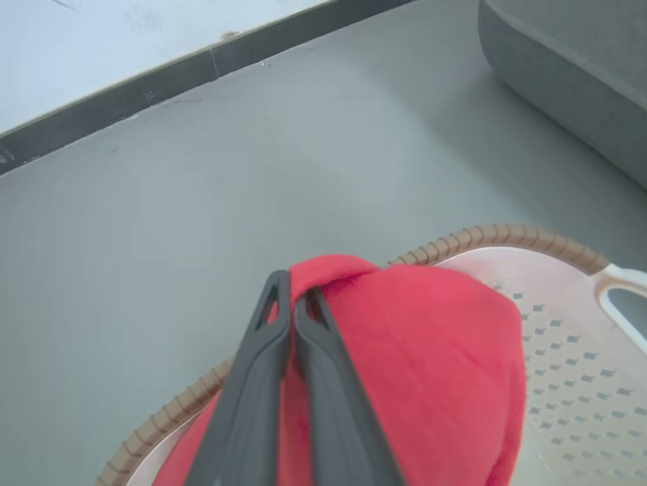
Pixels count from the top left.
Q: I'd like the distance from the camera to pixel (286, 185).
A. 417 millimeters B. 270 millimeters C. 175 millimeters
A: A
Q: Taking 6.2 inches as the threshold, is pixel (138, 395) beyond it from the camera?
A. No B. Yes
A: B
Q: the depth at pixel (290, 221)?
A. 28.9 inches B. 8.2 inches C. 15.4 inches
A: C
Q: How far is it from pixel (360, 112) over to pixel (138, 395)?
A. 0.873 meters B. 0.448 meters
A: B
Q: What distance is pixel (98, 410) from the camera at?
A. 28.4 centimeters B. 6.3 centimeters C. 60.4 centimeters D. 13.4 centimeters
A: A
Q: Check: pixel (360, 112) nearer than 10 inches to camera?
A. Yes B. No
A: B
